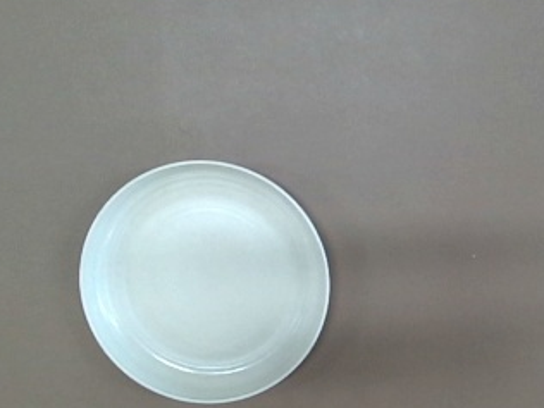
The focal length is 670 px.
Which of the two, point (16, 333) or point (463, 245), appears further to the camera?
point (16, 333)

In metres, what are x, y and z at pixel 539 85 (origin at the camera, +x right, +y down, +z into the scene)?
(0.210, -0.094, 0.513)

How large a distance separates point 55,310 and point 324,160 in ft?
0.849

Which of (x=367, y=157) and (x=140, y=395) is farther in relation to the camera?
(x=140, y=395)

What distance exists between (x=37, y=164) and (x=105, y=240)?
3.35 inches

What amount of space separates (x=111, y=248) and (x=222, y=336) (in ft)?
0.379

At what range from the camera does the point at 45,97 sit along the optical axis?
0.555 m

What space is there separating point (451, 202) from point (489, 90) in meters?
0.092

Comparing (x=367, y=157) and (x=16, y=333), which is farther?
(x=16, y=333)

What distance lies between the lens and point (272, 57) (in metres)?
0.533

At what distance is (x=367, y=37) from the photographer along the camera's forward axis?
1.717 feet

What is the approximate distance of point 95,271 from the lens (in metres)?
0.547

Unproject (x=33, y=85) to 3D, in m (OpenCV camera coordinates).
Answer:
(-0.188, -0.093, 0.555)

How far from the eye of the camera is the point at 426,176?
1.738 ft

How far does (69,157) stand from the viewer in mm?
559

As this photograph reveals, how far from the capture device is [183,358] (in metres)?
0.559

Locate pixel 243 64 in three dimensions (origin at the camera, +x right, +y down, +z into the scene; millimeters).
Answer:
(-21, -109, 536)

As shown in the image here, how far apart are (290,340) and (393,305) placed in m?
0.090

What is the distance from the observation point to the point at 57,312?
574mm

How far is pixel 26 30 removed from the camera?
551 mm

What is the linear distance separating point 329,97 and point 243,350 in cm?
21.9
